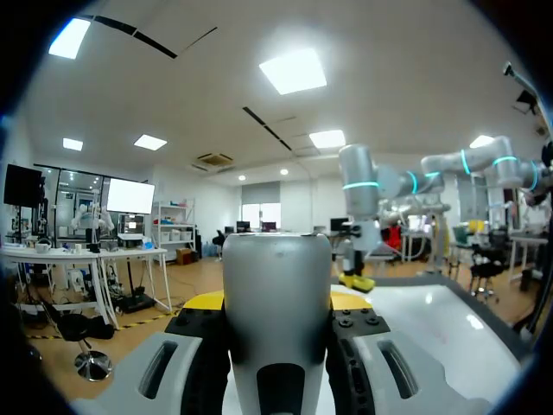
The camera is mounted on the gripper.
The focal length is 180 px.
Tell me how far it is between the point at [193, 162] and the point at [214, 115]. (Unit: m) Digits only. 2.17
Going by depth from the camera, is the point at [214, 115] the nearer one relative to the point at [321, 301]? No.
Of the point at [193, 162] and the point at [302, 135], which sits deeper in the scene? point at [193, 162]
